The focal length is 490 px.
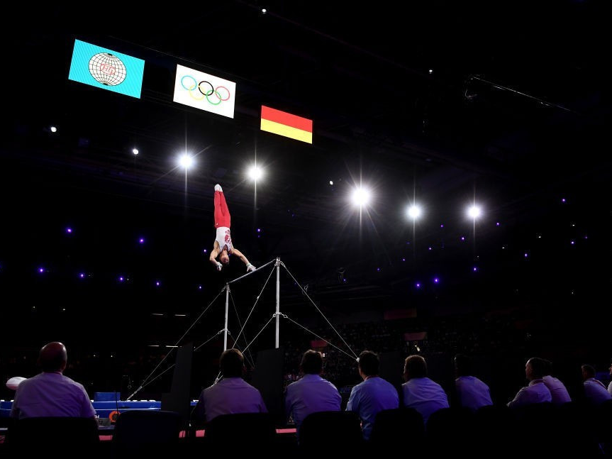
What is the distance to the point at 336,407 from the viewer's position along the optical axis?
425 centimetres

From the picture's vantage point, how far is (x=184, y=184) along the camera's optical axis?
11.3 meters

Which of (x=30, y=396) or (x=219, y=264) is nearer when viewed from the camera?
(x=30, y=396)

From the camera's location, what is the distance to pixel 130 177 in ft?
34.9

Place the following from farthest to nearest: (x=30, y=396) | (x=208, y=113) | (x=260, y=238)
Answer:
(x=260, y=238) → (x=208, y=113) → (x=30, y=396)

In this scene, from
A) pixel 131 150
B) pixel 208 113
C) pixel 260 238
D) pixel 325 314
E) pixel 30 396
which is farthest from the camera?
pixel 325 314

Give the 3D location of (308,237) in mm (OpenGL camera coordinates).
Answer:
(101, -257, -16057)

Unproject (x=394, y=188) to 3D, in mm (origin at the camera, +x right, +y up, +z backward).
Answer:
(2314, 1072, -12594)

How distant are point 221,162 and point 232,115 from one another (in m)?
3.54

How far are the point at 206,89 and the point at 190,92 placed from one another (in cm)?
25

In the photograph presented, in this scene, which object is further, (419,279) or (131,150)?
(419,279)

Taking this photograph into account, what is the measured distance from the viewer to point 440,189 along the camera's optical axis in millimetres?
12543

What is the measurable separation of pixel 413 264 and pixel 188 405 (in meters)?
11.3

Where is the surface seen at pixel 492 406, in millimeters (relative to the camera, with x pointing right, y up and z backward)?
(1574, -1496, -4043)

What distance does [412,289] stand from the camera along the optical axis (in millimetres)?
16642

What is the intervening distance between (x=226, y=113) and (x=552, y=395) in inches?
213

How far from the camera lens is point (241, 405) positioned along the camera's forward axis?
12.3 feet

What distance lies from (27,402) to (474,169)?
874 cm

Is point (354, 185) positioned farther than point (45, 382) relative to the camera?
Yes

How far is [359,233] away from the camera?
47.9ft

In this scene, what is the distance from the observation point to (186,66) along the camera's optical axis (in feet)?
22.0

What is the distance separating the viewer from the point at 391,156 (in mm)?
11580

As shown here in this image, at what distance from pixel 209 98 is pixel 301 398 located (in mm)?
4414
